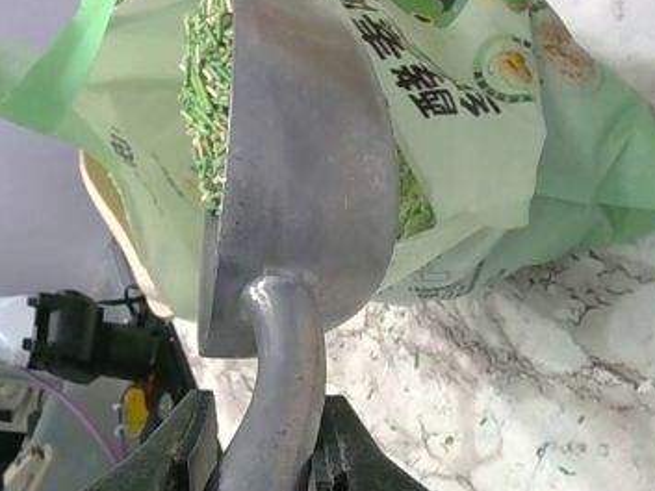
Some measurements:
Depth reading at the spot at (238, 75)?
I'd estimate 5.7 inches.
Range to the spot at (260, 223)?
I'd say 5.6 inches.
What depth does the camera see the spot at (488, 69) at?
Roughly 13.0 inches from the viewpoint.
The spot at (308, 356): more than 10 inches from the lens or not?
nope
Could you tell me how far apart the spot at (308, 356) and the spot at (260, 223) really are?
My estimate is 1.1 inches.
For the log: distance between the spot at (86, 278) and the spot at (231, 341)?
Looks like 39.0 inches.
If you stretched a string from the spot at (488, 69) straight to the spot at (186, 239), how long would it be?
Looks like 6.1 inches.
